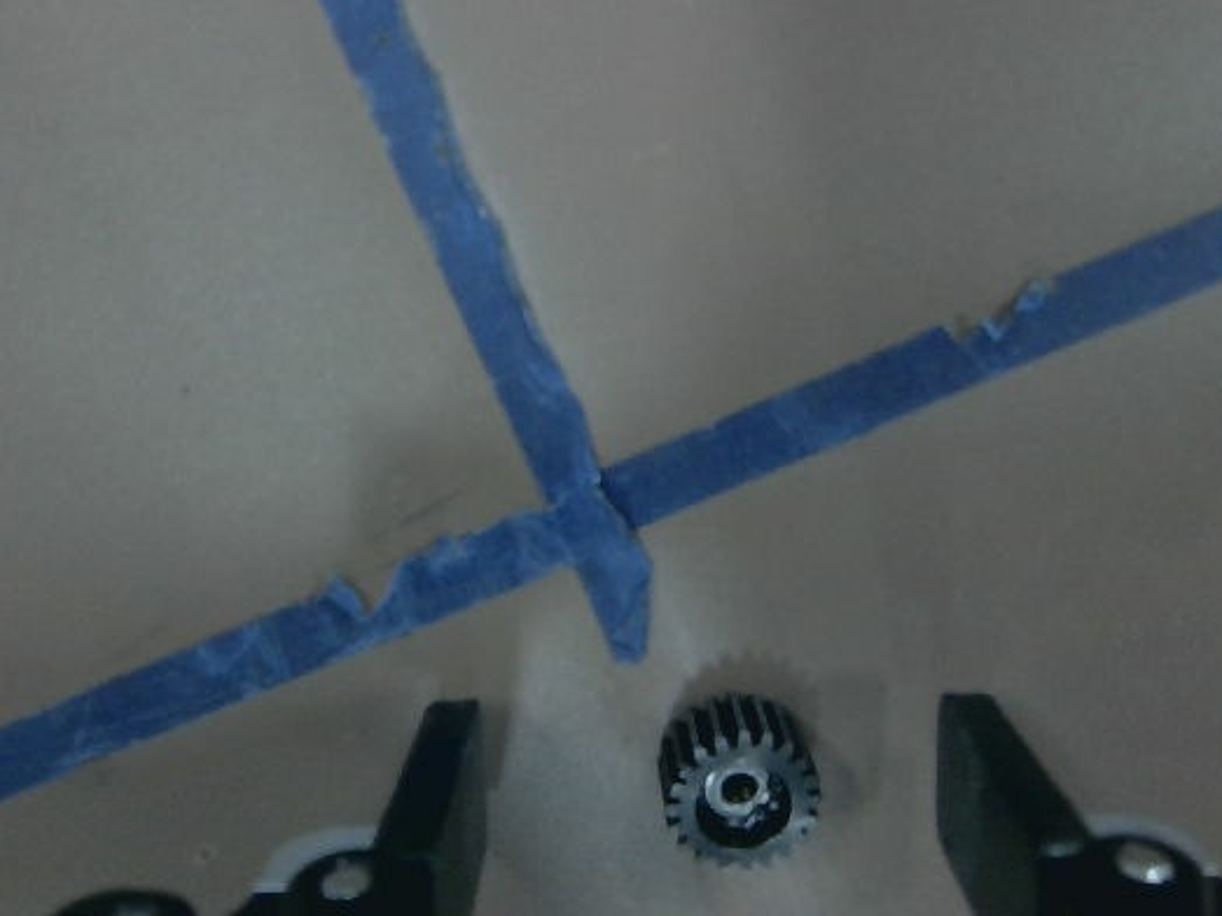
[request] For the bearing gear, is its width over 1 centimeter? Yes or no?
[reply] Yes
